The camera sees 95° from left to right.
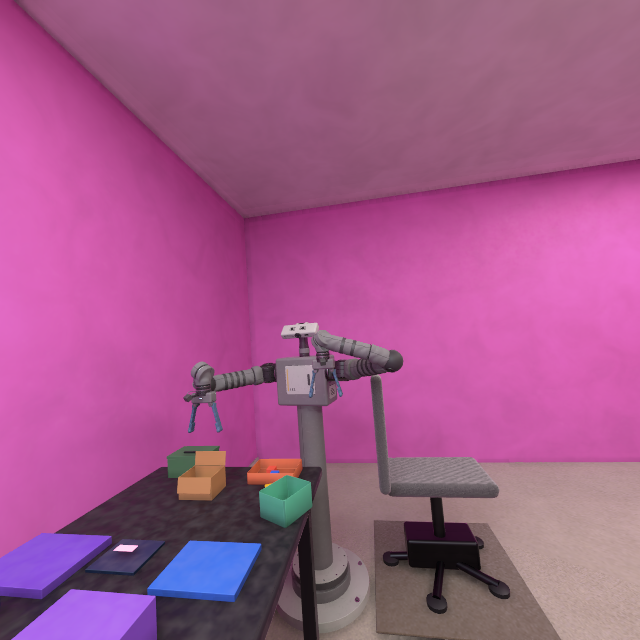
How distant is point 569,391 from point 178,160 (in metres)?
4.266

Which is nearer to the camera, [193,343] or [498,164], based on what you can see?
[193,343]

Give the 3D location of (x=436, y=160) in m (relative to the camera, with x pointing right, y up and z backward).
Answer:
(1.097, 1.502, -2.739)

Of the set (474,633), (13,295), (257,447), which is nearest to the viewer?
(13,295)

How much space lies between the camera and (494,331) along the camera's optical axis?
310.1 cm

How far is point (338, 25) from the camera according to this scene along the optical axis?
1.501 m

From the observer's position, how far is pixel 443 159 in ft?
8.961

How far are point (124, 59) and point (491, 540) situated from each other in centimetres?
361.6

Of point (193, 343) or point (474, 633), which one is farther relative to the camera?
point (193, 343)

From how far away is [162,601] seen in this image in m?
0.725

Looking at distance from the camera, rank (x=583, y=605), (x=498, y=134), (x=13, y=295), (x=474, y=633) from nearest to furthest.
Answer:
(x=13, y=295) < (x=474, y=633) < (x=583, y=605) < (x=498, y=134)

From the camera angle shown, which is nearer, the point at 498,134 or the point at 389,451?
the point at 498,134

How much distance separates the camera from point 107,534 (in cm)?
101.5

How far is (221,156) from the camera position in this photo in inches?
96.76

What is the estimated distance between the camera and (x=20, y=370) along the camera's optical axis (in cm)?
120.7

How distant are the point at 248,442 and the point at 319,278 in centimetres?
203.9

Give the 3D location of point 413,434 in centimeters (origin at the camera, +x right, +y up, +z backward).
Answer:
(102.1, -125.0, -317.6)

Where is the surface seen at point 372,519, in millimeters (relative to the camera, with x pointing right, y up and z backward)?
(402, -1528, -2228)

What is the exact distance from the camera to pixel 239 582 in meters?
0.744

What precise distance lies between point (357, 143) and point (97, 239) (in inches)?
79.54

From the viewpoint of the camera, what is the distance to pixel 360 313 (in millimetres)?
3351

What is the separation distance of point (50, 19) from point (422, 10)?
1800 millimetres

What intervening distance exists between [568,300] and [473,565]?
2.689 metres
